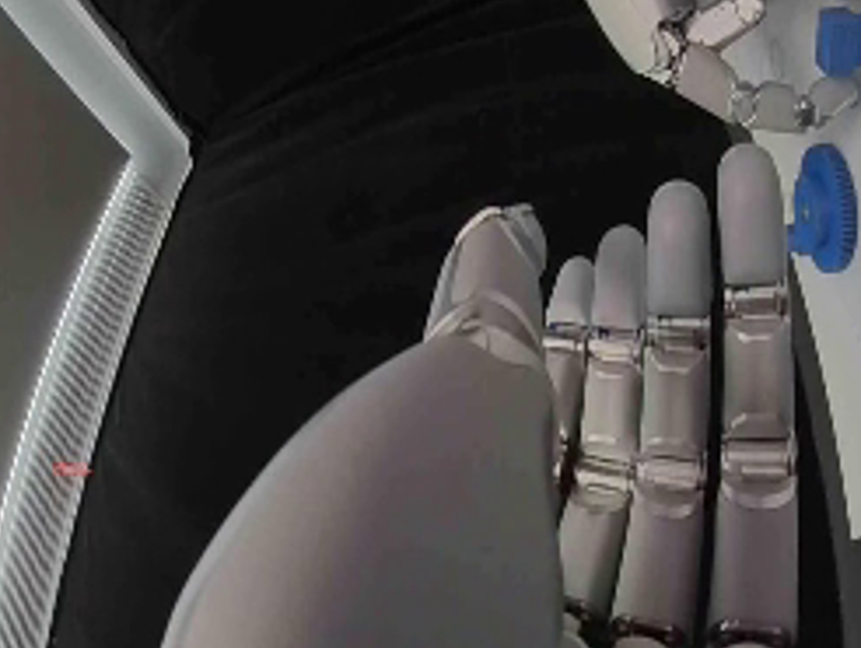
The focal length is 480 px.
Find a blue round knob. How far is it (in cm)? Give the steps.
Pixel: (824, 197)
Edges: (822, 145), (822, 271)
Span in the image = 271 - 145 = 126 px
Physical span: about 5.3 cm
Depth = focal length * physical span / span in the image = 480 * 5.3 / 126 = 20.2 cm
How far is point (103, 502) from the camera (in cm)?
108.8
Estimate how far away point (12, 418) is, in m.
1.026
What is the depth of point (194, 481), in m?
0.959
